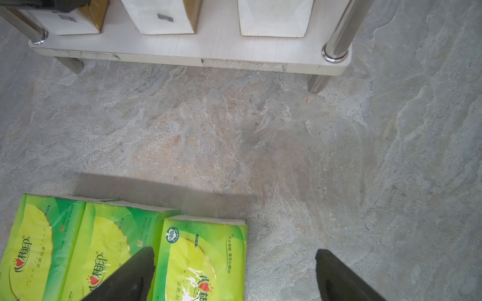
Viewed through the wrist-mounted camera, the shiny metal leg at (318,80) is displaced vertically from the gripper's boresight by 73 mm up.
The sideways correction needed to align the end effector with the shiny metal leg at (318,80) is 124 mm right.
